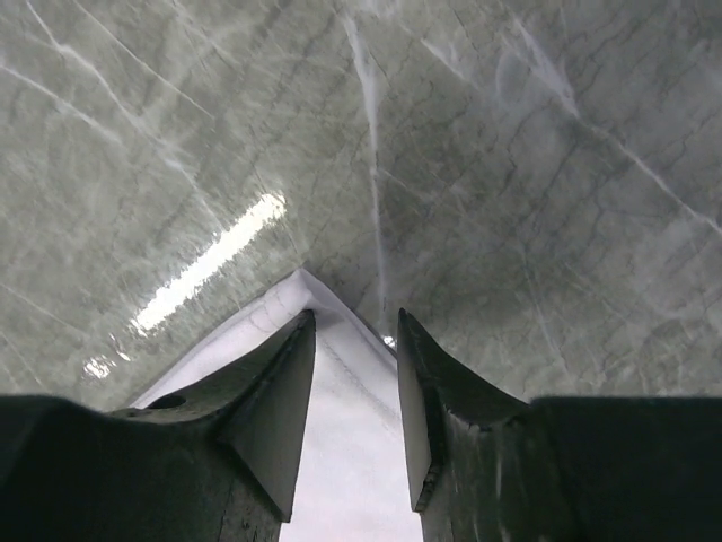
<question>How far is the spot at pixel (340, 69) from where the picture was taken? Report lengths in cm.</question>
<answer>approximately 12.9 cm</answer>
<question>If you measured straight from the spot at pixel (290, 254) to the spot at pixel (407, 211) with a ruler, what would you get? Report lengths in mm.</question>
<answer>approximately 42 mm</answer>
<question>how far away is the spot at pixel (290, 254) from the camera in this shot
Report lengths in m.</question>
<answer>approximately 0.149 m</answer>
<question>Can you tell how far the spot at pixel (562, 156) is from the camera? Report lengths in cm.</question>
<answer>approximately 13.3 cm</answer>
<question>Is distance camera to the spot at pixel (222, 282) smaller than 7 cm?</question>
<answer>no</answer>
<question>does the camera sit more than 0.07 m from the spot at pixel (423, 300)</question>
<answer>yes</answer>
